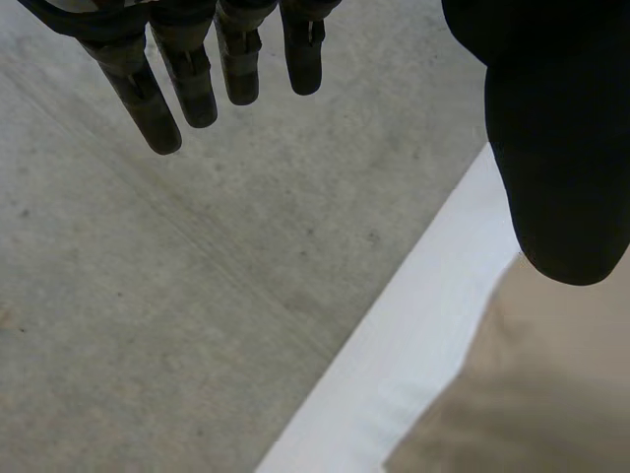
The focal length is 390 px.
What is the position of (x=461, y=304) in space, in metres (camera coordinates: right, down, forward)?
(0.166, 0.074, 0.442)

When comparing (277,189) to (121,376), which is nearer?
(121,376)

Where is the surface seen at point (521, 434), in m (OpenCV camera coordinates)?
(0.140, 0.132, 0.260)

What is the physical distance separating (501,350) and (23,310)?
1.903 ft

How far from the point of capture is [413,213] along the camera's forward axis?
2.456 feet

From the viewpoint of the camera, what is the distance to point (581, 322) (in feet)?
0.944

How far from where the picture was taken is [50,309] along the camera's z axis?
0.522 meters

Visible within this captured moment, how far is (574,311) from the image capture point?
30.0cm

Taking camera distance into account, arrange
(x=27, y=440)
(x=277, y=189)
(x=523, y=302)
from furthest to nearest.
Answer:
(x=277, y=189)
(x=27, y=440)
(x=523, y=302)

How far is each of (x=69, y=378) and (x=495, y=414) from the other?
52.1 cm

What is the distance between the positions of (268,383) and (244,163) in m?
0.361

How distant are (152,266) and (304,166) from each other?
30.5 centimetres

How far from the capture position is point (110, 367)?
1.748ft

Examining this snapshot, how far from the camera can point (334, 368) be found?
61.1 centimetres

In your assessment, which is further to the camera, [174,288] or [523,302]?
[174,288]

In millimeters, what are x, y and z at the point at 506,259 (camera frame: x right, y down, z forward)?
(214, 22, 432)

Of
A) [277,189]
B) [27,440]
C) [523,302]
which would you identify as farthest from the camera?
[277,189]

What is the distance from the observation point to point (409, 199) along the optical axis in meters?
0.750

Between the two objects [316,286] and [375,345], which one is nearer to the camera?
[375,345]

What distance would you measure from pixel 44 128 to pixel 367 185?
0.526m

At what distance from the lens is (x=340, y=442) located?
1.420ft

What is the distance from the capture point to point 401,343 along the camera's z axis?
19.26 inches

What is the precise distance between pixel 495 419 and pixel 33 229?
601 millimetres
